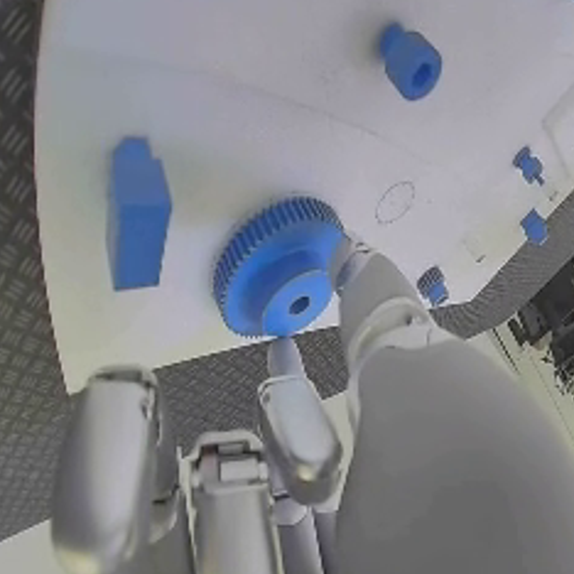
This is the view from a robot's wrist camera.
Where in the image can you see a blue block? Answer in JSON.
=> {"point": [138, 212]}
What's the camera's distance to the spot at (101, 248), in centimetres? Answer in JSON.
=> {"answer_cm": 10.8}
